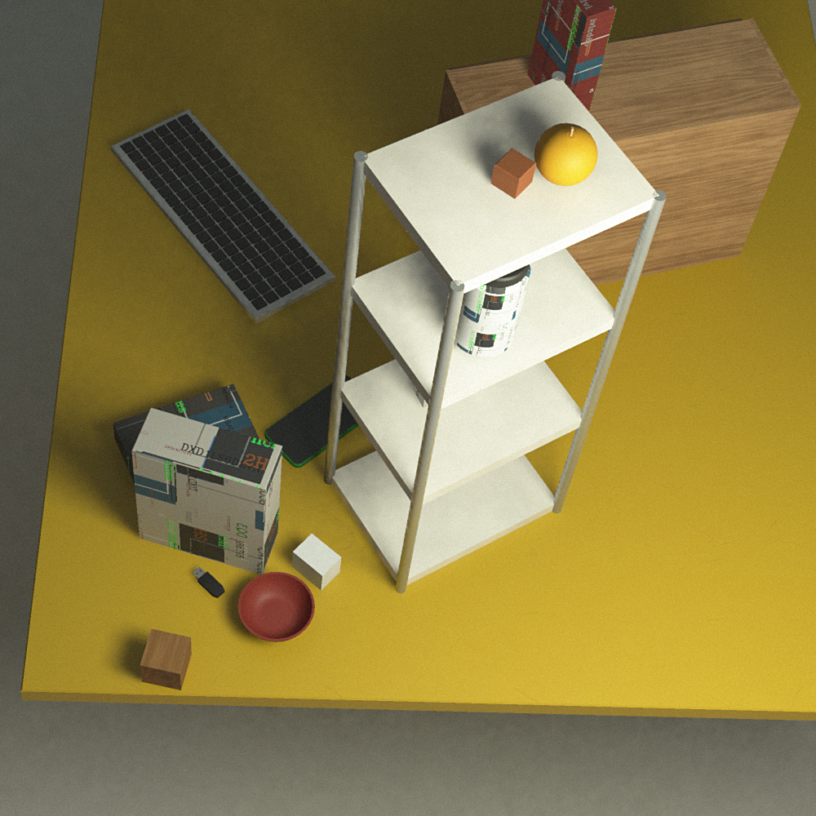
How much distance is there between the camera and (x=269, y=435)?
2186 mm

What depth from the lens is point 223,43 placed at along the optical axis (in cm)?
255.4

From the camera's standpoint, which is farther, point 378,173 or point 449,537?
point 449,537

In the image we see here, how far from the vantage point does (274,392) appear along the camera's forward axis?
223.2cm

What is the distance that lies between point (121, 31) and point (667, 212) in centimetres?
86.9

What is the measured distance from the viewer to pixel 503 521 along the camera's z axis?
2.14m

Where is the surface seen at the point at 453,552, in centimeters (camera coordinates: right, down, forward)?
(5.6, 17.8, 210.8)

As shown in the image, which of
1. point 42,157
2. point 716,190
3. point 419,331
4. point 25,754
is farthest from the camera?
point 42,157

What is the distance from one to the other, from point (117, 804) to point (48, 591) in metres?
0.85

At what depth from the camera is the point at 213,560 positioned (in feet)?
6.86

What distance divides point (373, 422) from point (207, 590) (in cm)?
30.3

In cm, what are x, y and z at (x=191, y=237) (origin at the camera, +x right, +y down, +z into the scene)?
(-29.4, -23.1, 233.7)

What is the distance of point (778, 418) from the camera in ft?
7.48

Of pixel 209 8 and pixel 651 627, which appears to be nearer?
pixel 651 627

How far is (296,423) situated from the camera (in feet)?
7.22

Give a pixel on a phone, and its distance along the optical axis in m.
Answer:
(308, 427), 2.197 m

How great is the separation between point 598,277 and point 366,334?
1.089ft

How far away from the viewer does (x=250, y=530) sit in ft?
6.57

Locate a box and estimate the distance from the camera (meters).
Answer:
(572,44), 2.022 meters
